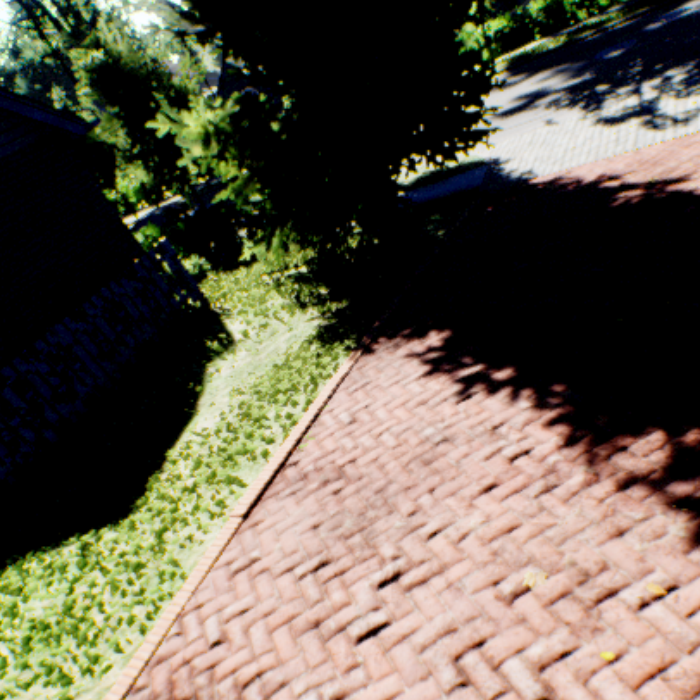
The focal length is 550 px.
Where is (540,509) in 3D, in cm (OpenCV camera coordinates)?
(142, 120, 395)

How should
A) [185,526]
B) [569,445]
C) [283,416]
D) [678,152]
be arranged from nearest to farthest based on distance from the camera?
[569,445]
[185,526]
[283,416]
[678,152]

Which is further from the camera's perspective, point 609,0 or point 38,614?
point 609,0

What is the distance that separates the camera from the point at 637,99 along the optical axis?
13.3m

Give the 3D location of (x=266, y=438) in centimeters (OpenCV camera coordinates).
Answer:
(-100, 111, 660)

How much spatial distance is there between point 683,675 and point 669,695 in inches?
5.3

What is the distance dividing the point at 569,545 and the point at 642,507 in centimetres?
56

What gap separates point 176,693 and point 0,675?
2112 mm

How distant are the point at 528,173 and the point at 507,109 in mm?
6385

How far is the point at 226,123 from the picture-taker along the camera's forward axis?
31.0 ft

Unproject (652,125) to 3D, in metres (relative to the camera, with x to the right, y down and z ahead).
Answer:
(6.20, -4.50, 11.63)

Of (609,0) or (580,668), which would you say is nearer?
(580,668)

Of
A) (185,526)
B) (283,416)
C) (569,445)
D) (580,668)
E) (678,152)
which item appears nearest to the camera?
(580,668)

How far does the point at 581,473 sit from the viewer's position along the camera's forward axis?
4100 mm

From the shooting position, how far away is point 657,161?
996 cm

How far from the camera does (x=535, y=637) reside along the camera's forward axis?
3.11 m

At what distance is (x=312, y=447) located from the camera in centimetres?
605

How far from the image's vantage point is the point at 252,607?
169 inches

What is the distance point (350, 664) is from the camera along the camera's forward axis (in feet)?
11.4

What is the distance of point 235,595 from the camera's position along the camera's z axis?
177 inches

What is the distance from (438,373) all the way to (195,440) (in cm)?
348

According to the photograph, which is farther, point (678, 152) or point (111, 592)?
point (678, 152)

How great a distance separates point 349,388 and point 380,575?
3117mm
